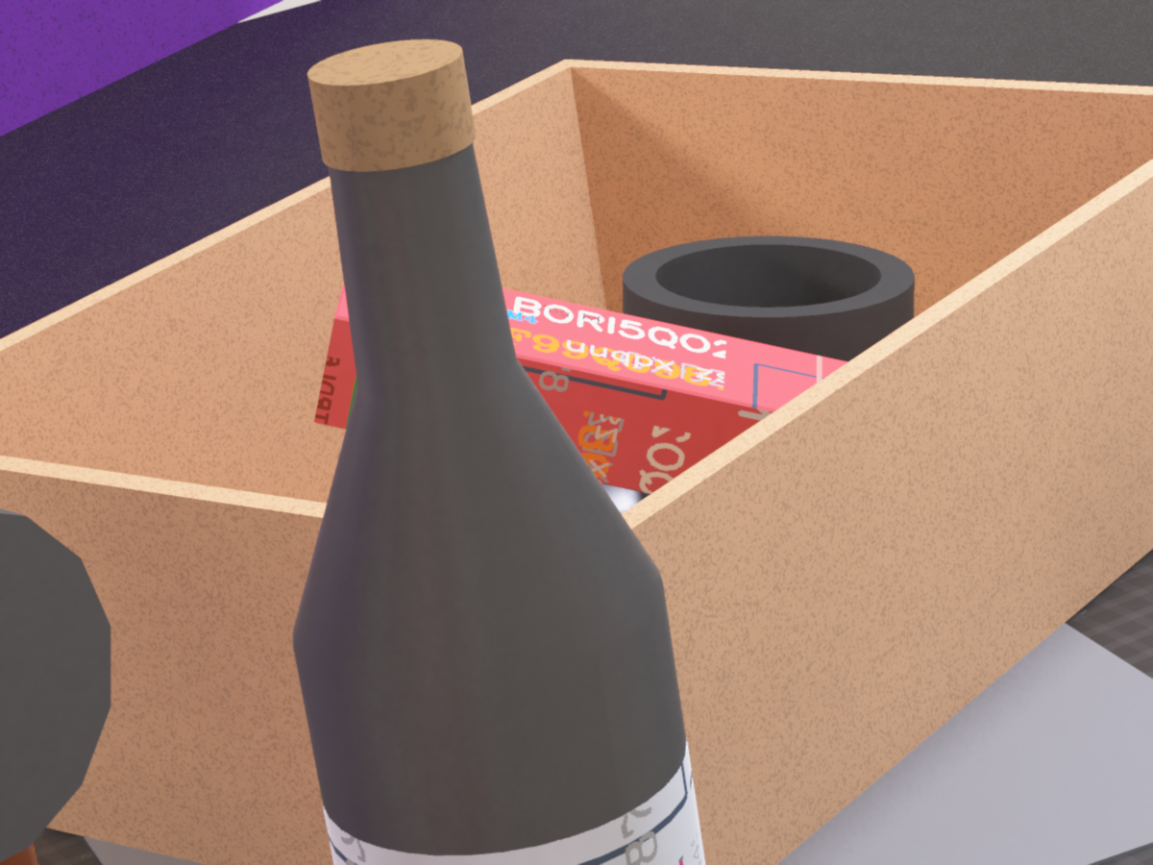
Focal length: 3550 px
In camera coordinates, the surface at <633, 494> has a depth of 122.6 centimeters.
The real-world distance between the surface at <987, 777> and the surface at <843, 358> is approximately 18.5 centimeters.
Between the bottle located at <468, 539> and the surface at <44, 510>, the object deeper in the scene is the surface at <44, 510>.
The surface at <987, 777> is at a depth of 102.1 centimeters.
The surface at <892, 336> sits 102.5 centimeters from the camera.
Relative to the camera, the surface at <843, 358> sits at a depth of 115.5 centimeters.
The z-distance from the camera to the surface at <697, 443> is 109.2 centimeters.
